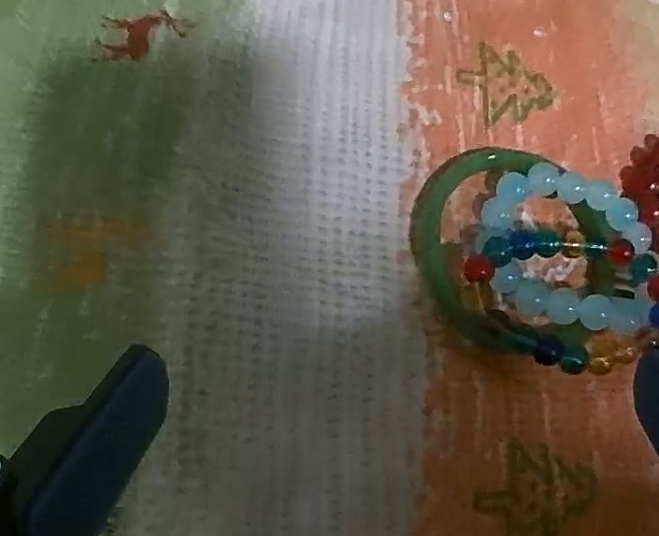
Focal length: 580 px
Prompt: what is distance of the point at (198, 499) to the camera
In cm, please. Don't use digits.
Response: fifteen centimetres

Prompt: Estimate the distance that separates the point at (329, 326) and the point at (198, 499). In cm, please. Don't use digits.
Response: six centimetres

Prompt: The point at (464, 159) closer than the point at (48, 397)?
Response: no

Prompt: 8.6 centimetres: is the point at (67, 66) farther than that from the camera?
Response: yes

Prompt: Estimate how far the point at (48, 397) lies from the point at (67, 66) in the physical scene. In cm, please. Don't use digits.
Response: eleven centimetres

